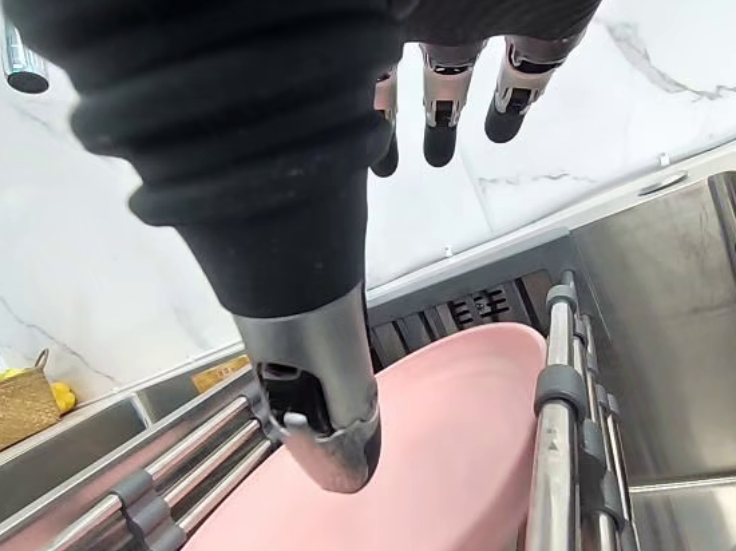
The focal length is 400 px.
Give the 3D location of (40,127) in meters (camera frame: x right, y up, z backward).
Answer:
(-0.473, 0.214, -0.575)

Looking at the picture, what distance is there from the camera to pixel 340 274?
0.061 m

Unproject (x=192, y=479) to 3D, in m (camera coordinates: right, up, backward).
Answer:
(-0.112, -0.130, -0.245)

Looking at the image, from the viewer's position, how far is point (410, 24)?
3.08 inches

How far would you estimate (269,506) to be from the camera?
0.200 metres

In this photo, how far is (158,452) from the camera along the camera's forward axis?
24.6 cm

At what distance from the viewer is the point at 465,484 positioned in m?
0.132

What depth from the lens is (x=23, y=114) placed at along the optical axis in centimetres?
58.1

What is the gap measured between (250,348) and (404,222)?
1.313ft

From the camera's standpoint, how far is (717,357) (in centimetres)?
23.7

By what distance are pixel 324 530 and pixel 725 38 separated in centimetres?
47.2

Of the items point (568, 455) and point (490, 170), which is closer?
point (568, 455)

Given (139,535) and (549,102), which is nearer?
(139,535)

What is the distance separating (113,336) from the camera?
0.635 metres

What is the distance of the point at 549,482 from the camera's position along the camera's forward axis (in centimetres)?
7.5

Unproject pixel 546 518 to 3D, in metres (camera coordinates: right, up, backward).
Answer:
(0.031, -0.042, -0.067)

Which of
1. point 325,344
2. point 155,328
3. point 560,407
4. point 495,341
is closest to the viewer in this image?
point 325,344

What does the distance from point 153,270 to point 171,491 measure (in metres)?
0.437

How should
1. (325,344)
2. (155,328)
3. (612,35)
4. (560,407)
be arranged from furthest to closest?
(155,328), (612,35), (560,407), (325,344)

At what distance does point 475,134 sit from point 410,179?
80 millimetres

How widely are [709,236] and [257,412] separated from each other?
32.2cm

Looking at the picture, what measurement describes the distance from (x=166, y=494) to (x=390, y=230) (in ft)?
1.089
